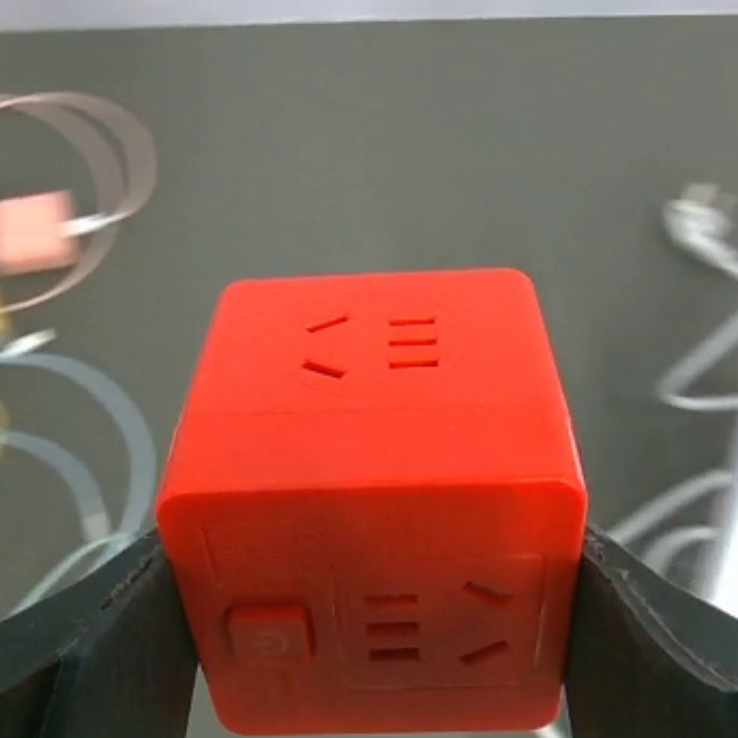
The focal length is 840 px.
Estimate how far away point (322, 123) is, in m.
0.561
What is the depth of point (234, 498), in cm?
11.2
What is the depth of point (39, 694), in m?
0.077
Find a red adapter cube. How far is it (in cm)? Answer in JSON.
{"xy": [374, 496], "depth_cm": 11.1}
